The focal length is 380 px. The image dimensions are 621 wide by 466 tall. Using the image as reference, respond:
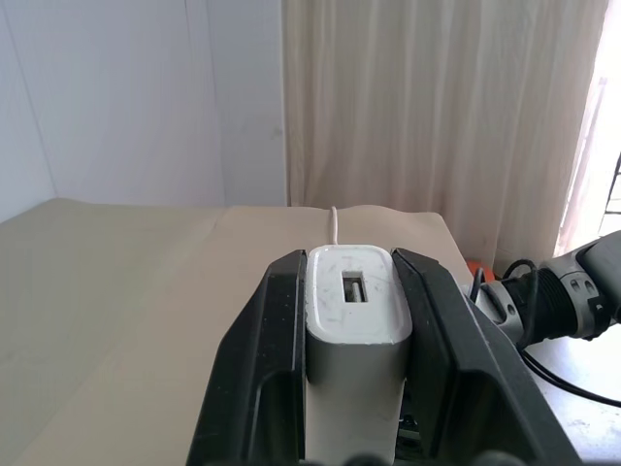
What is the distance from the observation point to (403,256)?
0.088 meters

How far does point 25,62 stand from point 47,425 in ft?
2.382

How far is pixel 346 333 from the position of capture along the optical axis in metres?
0.072

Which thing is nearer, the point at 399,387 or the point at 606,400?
the point at 399,387

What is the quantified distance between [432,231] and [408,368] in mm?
592

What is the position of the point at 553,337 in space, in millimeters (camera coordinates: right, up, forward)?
(193, -83, 302)

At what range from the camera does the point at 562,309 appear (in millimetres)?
289

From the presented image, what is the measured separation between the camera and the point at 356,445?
0.287 ft

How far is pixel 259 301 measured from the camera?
73mm

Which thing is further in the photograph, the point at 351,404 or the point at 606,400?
the point at 606,400

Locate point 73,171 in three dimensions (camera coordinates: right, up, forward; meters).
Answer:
(-0.528, 0.138, 0.841)

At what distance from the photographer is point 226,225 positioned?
26.37 inches

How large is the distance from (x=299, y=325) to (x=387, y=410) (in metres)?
0.032

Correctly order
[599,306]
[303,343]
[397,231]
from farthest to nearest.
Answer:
1. [397,231]
2. [599,306]
3. [303,343]

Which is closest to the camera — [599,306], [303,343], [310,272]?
[303,343]

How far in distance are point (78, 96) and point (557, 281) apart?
96.3 cm

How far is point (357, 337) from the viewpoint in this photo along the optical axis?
0.233ft

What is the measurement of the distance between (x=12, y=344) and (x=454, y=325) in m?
0.476

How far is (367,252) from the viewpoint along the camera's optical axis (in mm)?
93

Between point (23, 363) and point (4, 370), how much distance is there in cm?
1.5

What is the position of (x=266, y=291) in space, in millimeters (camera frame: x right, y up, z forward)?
(-9, -11, 75)

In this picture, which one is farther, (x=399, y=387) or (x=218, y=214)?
(x=218, y=214)

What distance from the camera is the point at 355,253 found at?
0.092m
